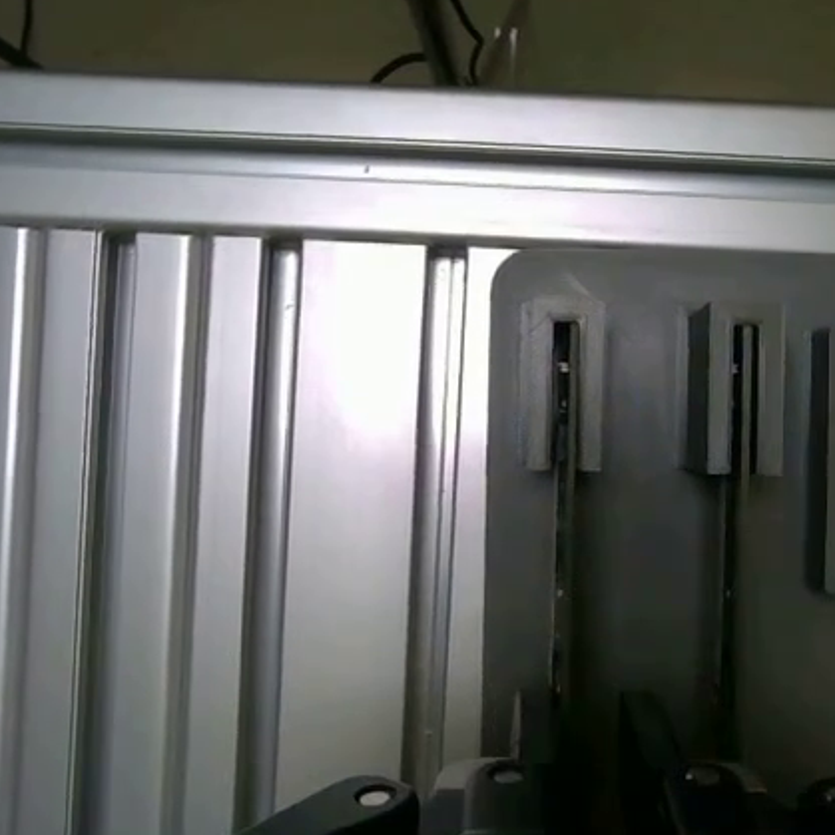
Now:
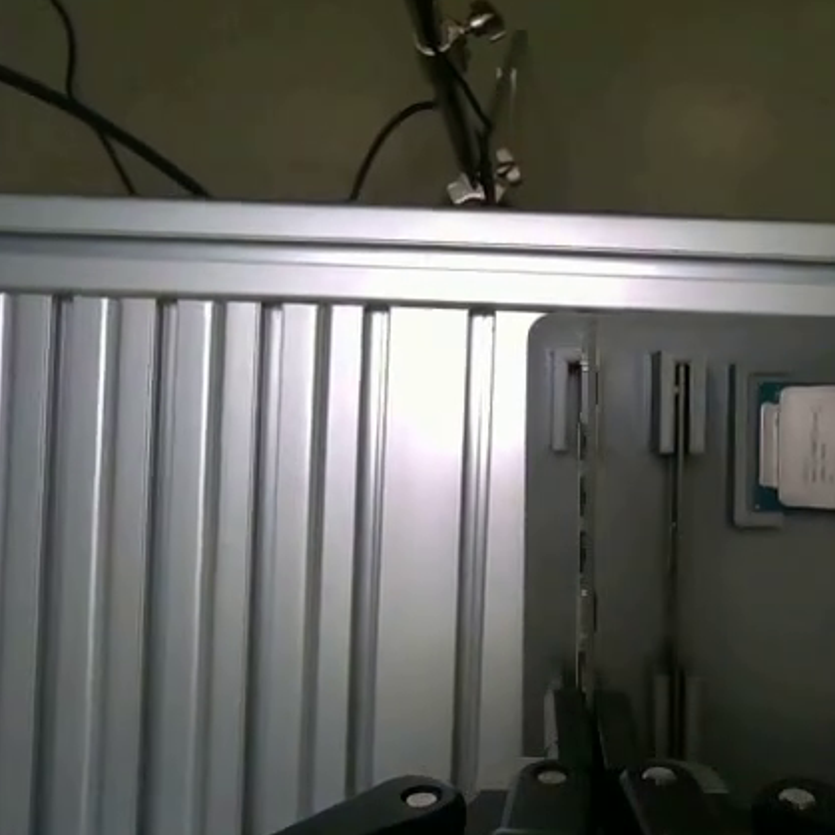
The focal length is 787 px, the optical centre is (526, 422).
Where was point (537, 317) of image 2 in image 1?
[507, 255]
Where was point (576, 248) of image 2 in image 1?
[577, 150]
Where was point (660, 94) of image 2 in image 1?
[683, 61]
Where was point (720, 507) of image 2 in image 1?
[799, 562]
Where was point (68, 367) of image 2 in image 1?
out of view
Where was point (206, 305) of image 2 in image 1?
[20, 235]
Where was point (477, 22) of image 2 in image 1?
out of view
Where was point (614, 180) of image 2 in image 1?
hidden
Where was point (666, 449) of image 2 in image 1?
[718, 466]
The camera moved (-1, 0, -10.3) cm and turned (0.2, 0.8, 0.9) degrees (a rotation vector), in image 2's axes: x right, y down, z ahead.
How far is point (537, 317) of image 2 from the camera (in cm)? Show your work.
Match in image 1: (507, 255)
Lens distortion: small
With the camera's turn undone = (507, 255) rotated by (-0.2, -0.8, -0.9) degrees = (493, 258)
Shift in y = 258 - 317 = -59 px
Pixels from centre = 258 - 422 = -164 px
Depth = (focal length * move down - pixels from centre * move ahead) / shift = (787 * 0 - (-164) * (-10.3)) / (-59) = (0 - 1689.2) / (-59) = -1689.2 / (-59) = 28.6 cm
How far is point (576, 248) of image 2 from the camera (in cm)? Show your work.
Match in image 1: (577, 150)
Lens distortion: small
With the camera's turn undone = (577, 150) rotated by (-0.2, -0.8, -0.9) degrees = (562, 153)
Shift in y = 153 - 248 = -95 px
Pixels from centre = 153 - 422 = -269 px
Depth = (focal length * move down - pixels from centre * move ahead) / shift = (787 * 0 - (-269) * (-10.3)) / (-95) = (0 - 2770.7) / (-95) = -2770.7 / (-95) = 29.2 cm
